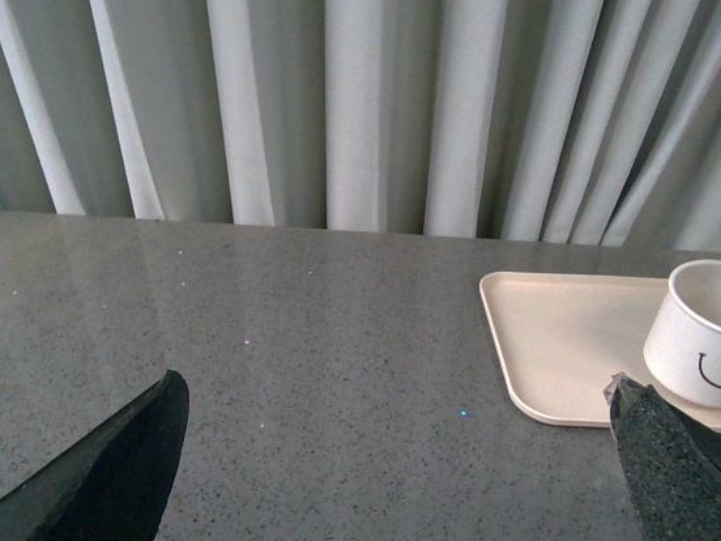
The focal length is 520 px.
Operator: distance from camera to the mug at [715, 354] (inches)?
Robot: 15.1 in, roughly.
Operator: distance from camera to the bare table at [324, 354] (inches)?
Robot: 18.7 in, roughly.
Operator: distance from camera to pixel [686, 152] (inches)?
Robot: 24.7 in, roughly.
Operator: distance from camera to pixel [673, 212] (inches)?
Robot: 26.9 in, roughly.
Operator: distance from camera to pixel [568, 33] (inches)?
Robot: 21.3 in, roughly.
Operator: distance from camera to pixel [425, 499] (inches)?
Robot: 13.6 in, roughly.
